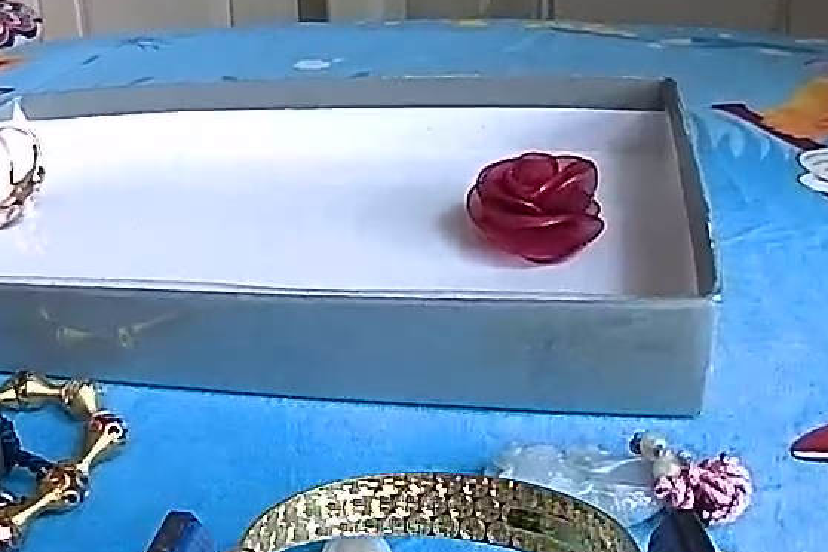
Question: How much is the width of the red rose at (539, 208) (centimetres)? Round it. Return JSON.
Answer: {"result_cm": 4}

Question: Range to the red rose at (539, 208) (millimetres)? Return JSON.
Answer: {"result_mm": 274}

